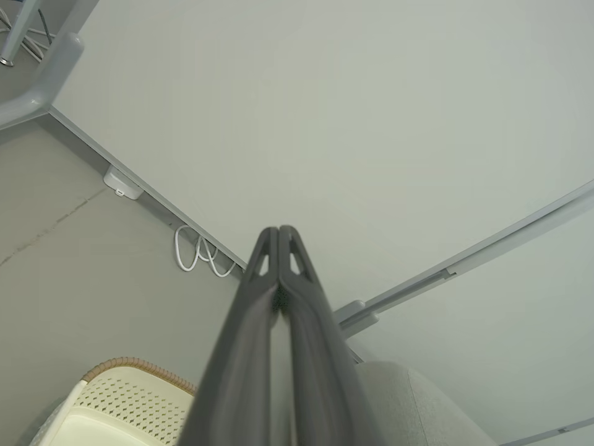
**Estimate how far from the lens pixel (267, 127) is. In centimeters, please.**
Its depth is about 64.0 cm.

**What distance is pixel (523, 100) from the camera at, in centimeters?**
60.1 cm or so.

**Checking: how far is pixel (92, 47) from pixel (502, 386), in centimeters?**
166.7 cm or so.

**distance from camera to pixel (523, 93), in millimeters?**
It's about 594 mm away.

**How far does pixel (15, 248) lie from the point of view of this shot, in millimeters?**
490 mm from the camera.

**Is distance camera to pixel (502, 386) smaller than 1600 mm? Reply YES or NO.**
YES.

